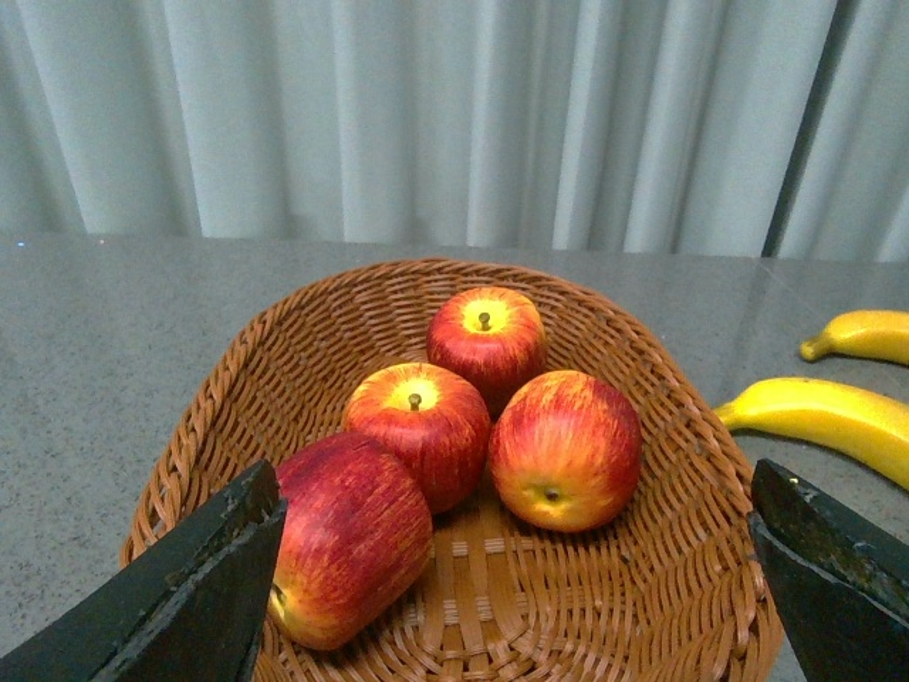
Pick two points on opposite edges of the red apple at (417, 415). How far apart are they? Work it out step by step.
Physical span ≈ 6.8 cm
Edge pixels: (374, 373), (480, 476)
Span in the image = sqrt((480 - 374)^2 + (476 - 373)^2) = 148 px
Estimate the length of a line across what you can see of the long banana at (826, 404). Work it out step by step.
Physical span ≈ 4.0 cm
Edge pixels: (814, 442), (834, 382)
Span in the image = sqrt((834 - 814)^2 + (442 - 382)^2) = 63 px
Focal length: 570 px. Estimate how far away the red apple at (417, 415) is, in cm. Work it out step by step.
Depth = focal length * physical span / span in the image = 570 * 6.8 / 148 = 26.2 cm
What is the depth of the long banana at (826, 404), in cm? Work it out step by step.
Depth = focal length * physical span / span in the image = 570 * 4.0 / 63 = 36.2 cm
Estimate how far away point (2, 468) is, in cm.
31.2
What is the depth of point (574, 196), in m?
0.615
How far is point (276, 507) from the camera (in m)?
0.099
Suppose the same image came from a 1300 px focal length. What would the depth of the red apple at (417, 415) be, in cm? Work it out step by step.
Depth = focal length * physical span / span in the image = 1300 * 6.8 / 148 = 59.7 cm
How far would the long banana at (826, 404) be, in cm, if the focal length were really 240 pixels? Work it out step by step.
Depth = focal length * physical span / span in the image = 240 * 4.0 / 63 = 15.2 cm
